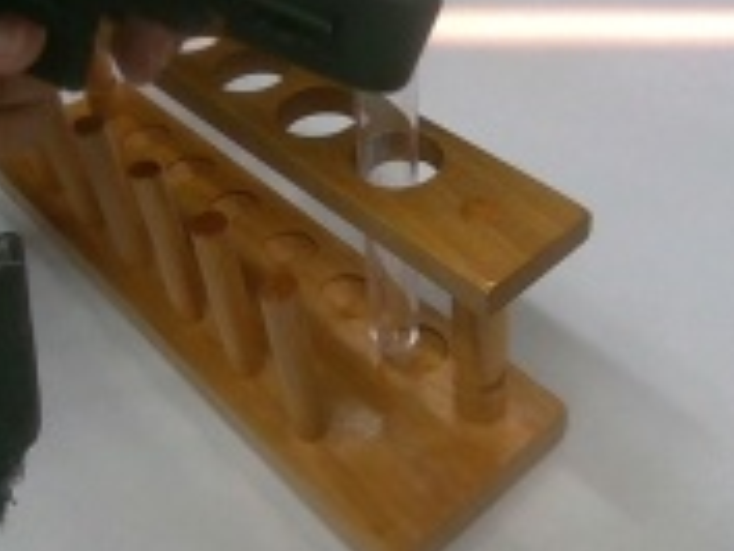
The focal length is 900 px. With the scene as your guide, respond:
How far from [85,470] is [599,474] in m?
0.15

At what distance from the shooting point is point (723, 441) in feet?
0.84

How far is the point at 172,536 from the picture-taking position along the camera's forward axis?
24.7 cm

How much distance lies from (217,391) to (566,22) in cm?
26.0

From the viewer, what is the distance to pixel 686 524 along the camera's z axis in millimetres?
239

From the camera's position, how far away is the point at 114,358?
0.29 metres

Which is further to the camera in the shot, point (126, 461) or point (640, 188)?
point (640, 188)

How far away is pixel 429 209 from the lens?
0.20m

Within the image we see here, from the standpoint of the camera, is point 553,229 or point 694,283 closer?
point 553,229

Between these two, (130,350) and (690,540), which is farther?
(130,350)

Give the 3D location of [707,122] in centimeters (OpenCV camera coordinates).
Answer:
(13.8, -6.3, 36.0)

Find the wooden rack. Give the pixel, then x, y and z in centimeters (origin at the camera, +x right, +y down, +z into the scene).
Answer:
(333,325), at (-1.0, 1.5, 27.7)

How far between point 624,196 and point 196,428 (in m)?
0.17

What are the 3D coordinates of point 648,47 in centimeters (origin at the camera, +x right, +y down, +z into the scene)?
(12.9, -10.4, 40.3)

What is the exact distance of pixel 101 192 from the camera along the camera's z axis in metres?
0.28

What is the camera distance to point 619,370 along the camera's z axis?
0.905ft

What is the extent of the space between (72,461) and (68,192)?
92mm

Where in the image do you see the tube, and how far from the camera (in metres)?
(391, 308), 0.252 metres

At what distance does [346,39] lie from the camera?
17.9cm
